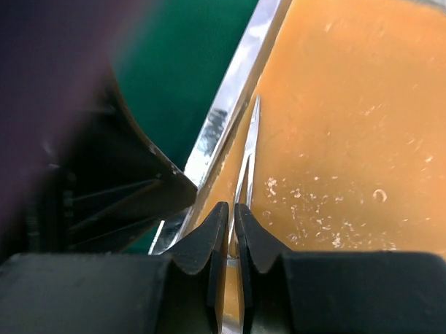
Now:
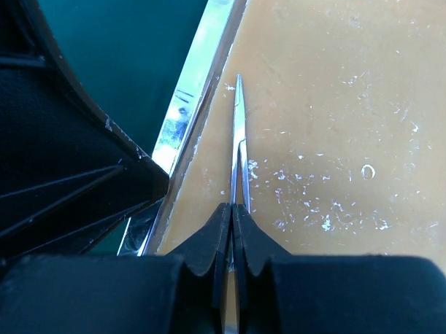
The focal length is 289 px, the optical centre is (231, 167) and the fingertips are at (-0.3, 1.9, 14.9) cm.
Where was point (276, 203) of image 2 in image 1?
[290, 218]
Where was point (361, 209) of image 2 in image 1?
[371, 230]
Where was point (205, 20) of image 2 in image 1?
[238, 55]
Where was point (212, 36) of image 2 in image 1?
[243, 68]
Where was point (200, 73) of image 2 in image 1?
[230, 100]
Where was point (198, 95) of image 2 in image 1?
[227, 118]
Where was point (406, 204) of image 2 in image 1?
[415, 229]
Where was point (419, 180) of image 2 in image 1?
[429, 207]
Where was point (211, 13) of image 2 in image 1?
[243, 50]
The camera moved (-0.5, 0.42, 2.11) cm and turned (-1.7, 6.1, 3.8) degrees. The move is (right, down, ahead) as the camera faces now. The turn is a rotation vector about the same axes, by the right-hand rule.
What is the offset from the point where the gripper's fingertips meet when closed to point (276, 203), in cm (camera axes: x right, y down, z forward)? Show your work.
Same point in image 1: (290, 218)
Lens distortion: small, but there's too little parallax to triangulate reliably
Depth ≈ 15.6 cm
Right of the camera = (x - centre x) × depth / focal length = (276 - 231) × 15.6 / 289 = 2.4 cm
Down from the camera = (y - centre y) × depth / focal length = (203 - 167) × 15.6 / 289 = 1.9 cm
Offset = (right, down, depth) - fingertips = (2.4, 1.9, 15.6) - (-0.3, 1.9, 14.9) = (2.7, 0.0, 0.7) cm
Would the fingertips close on that exact spot? maybe
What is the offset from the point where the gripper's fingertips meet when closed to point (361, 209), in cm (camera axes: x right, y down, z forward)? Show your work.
Same point in image 1: (371, 230)
Lens distortion: small
Corrected for the turn = (371, 230) rotated by (1.7, -6.1, -3.8) degrees = (337, 211)
Disparity in x = 337 - 361 = -24 px
Pixels from centre = 337 - 231 = 106 px
Depth = (focal length × move right - pixels from centre × move ahead) / disparity = (289 × (-0.5) - 106 × 2.11) / (-24) = (-144.5 - 223.66) / (-24) = -368.16 / (-24) = 15.3 cm
Right of the camera = (x - centre x) × depth / focal length = (361 - 231) × 15.3 / 289 = 6.9 cm
Down from the camera = (y - centre y) × depth / focal length = (209 - 167) × 15.3 / 289 = 2.2 cm
Offset = (right, down, depth) - fingertips = (6.9, 2.2, 15.3) - (-0.3, 1.9, 14.9) = (7.2, 0.3, 0.4) cm
Would the fingertips close on that exact spot? no
